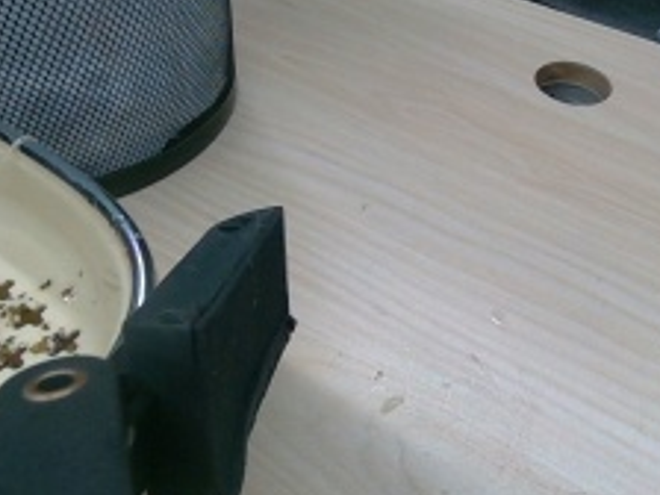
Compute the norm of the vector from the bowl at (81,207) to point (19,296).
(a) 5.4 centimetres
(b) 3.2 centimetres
(b)
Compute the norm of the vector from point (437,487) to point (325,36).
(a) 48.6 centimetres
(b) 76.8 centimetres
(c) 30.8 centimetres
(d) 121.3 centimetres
(c)
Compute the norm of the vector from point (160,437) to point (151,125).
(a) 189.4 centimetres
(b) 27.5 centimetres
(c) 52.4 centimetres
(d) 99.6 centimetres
(b)
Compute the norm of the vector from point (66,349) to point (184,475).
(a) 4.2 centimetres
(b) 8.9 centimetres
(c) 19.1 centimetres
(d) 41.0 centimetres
(b)
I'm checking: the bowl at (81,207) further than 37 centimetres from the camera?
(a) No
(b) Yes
(a)
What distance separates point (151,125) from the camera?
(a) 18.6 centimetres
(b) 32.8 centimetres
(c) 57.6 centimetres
(b)
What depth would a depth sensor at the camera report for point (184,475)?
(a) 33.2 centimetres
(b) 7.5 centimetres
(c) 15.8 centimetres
(b)
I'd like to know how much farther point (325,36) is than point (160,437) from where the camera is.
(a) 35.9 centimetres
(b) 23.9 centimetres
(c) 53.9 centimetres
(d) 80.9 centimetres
(a)
